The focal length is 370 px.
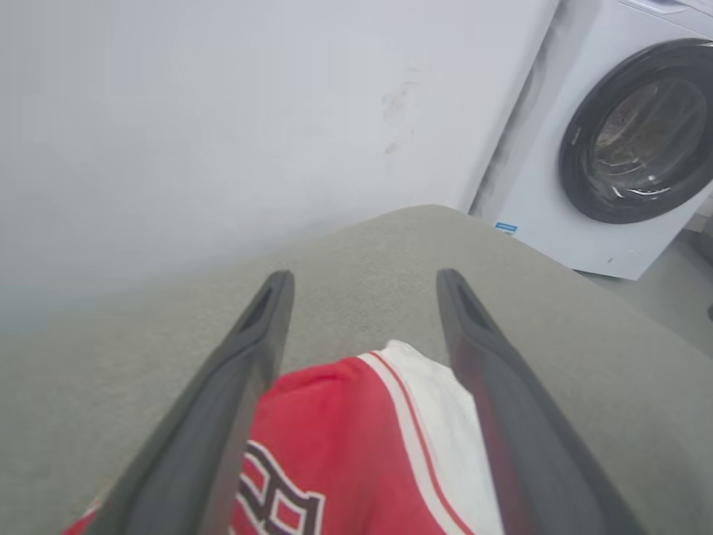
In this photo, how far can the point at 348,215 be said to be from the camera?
656 millimetres

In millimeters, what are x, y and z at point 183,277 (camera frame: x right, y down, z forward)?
(-235, 13, 507)

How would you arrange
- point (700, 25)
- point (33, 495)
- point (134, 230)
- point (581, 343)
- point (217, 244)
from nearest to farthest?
point (33, 495) < point (581, 343) < point (134, 230) < point (217, 244) < point (700, 25)

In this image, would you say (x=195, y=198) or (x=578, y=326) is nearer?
(x=578, y=326)

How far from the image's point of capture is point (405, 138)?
0.64 m

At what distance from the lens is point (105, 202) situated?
0.40 m

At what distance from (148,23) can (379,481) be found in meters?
0.43

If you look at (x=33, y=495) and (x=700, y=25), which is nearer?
(x=33, y=495)

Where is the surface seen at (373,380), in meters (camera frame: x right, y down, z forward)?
(0.012, 0.083, 0.269)

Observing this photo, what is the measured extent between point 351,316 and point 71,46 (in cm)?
33.8

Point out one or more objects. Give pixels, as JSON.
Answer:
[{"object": "washing machine", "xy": [648, 141]}]

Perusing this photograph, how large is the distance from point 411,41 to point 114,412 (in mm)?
571

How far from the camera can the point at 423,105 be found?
24.34 inches

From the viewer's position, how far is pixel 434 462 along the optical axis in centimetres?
23.0

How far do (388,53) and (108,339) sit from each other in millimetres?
496

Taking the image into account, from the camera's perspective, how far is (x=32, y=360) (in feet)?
0.82

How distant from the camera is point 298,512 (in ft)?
0.65

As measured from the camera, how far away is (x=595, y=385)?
325 mm
